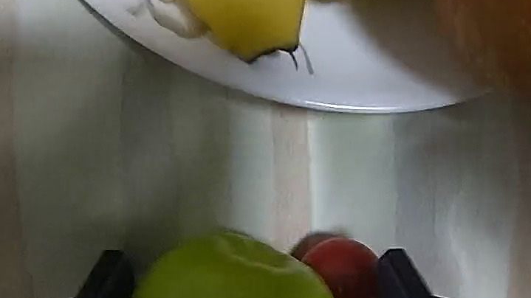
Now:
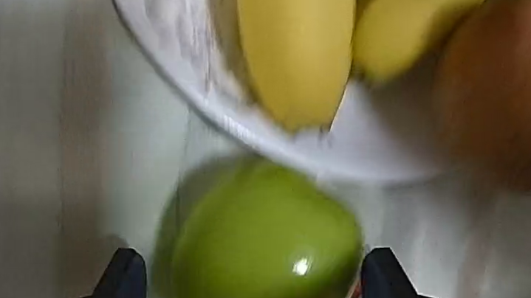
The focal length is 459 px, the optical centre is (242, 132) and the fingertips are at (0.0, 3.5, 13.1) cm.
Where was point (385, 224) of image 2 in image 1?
[403, 172]
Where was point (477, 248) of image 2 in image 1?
out of view
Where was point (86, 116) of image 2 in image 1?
[2, 56]
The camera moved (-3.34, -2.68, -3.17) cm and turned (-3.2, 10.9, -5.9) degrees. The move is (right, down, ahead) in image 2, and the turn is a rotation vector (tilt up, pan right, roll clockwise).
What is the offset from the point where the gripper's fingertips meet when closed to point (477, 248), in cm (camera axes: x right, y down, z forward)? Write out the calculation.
Same point in image 1: out of view, so can't triangulate
Estimated depth ≈ 16.3 cm
Right of the camera ≈ 9.5 cm
Down from the camera ≈ 4.7 cm
Offset = (right, down, depth) - fingertips = (9.5, 4.7, 16.3) - (0.0, 3.5, 13.1) = (9.5, 1.2, 3.2) cm
Would closing now pinch that exact spot? no
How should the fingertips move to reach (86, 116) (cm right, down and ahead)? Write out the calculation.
Same point in image 1: (2, 56)
Lens distortion: too large to triangulate
Estimated depth ≈ 11.9 cm
Right of the camera ≈ -4.2 cm
Down from the camera ≈ -0.5 cm
Offset = (right, down, depth) - fingertips = (-4.2, -0.5, 11.9) - (0.0, 3.5, 13.1) = (-4.2, -4.0, -1.2) cm
Would closing now pinch that exact spot? no
